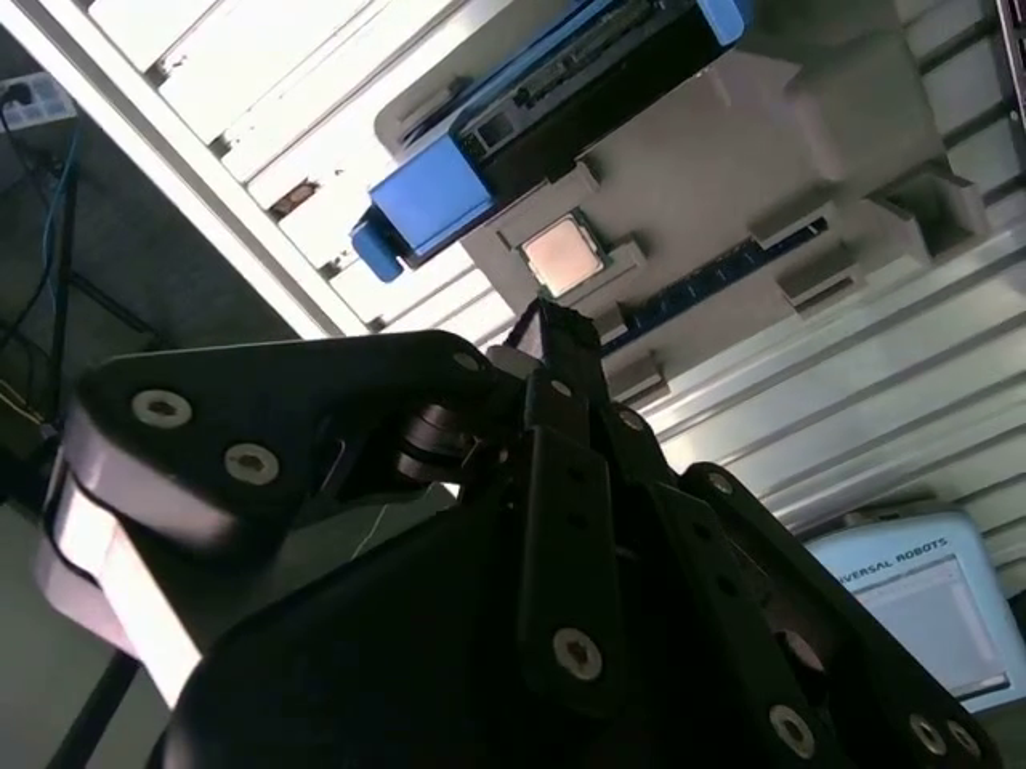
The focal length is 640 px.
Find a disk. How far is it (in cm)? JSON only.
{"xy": [553, 98], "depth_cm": 15.7}
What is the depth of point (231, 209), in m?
0.33
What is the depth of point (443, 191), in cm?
16.4
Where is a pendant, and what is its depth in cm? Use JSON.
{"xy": [924, 596], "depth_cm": 42.3}
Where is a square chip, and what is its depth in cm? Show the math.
Position in the image: (563, 252)
Opposite edges: (534, 274), (590, 238)
Size in the image = √((590 - 534)² + (274 - 238)²) = 67 px
True size ≈ 3.4 cm
Depth = focal length · true size / size in the image = 640 · 3.4 / 67 = 32.5 cm
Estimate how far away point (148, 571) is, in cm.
6.8
